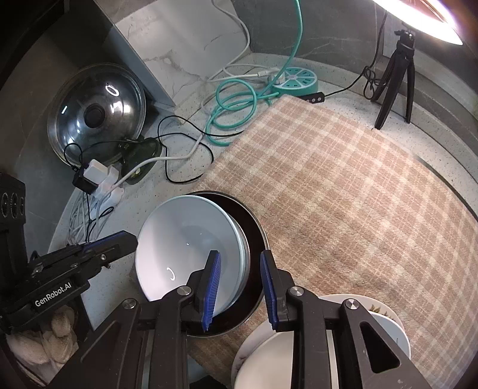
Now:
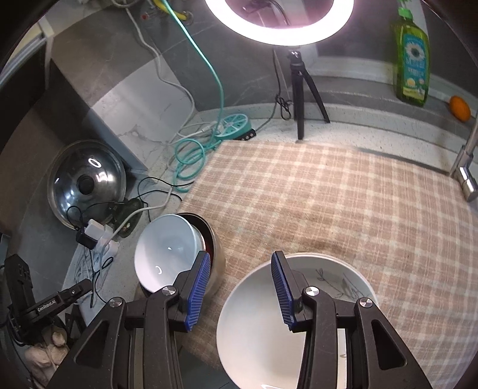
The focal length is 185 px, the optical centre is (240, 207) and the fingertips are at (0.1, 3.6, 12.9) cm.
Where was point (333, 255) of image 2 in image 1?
[387, 300]
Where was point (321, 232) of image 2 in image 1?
[385, 269]
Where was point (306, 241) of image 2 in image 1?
[368, 276]
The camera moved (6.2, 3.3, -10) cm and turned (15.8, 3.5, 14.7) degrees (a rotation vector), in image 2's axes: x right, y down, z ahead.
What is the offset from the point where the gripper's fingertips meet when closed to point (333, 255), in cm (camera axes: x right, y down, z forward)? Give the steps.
In image 1: (387, 300)
Lens distortion: too large to triangulate
Depth ≈ 22.6 cm
Right of the camera ≈ 12.9 cm
Down from the camera ≈ 6.6 cm
Offset = (right, down, depth) - fingertips = (12.9, 6.6, 22.6) - (0.1, 3.6, 12.9) = (12.8, 3.0, 9.7) cm
Between the fingers? no
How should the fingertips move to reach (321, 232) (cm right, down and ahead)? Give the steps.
In image 1: (385, 269)
Lens distortion: too large to triangulate
Depth ≈ 24.7 cm
Right of the camera ≈ 11.7 cm
Down from the camera ≈ 3.6 cm
Offset = (right, down, depth) - fingertips = (11.7, 3.6, 24.7) - (0.1, 3.6, 12.9) = (11.6, 0.0, 11.8) cm
Between the fingers? no
